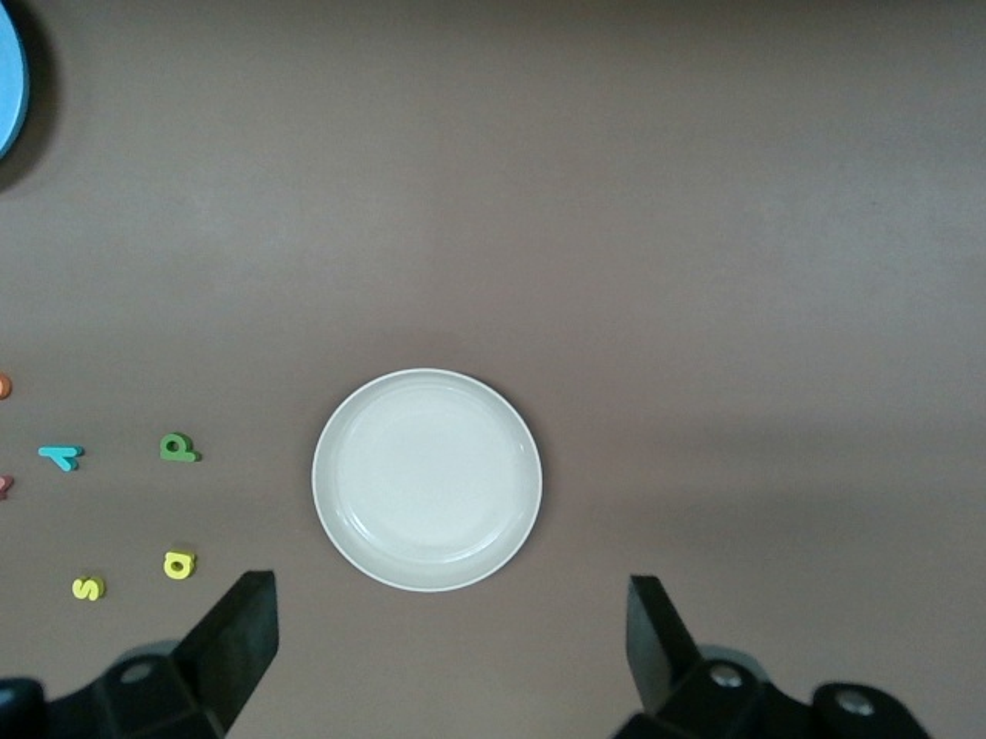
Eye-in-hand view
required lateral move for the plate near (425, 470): left
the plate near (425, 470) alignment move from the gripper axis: left by 1.9 inches; down by 2.8 inches
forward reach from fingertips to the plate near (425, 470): 14.3 inches
